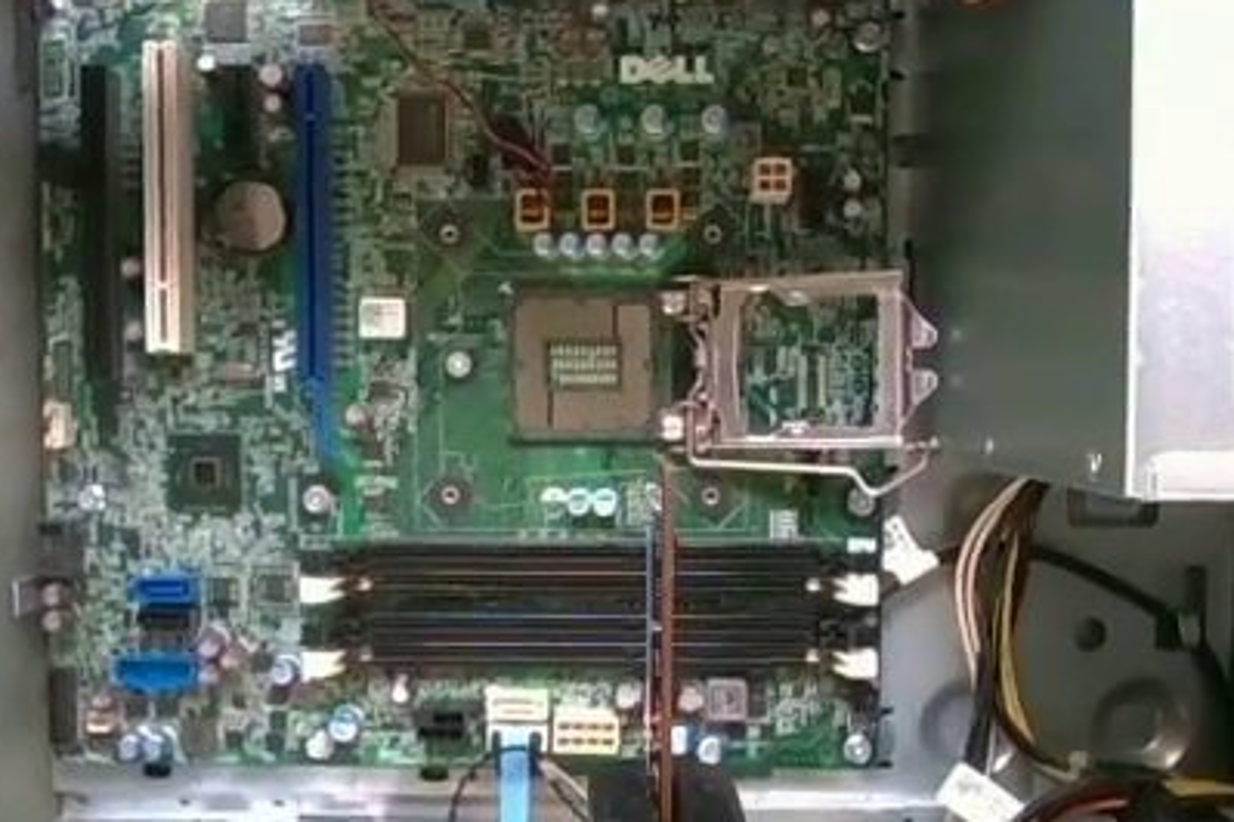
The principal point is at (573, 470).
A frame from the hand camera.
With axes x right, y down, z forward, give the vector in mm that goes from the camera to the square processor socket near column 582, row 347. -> 2, -34, 349
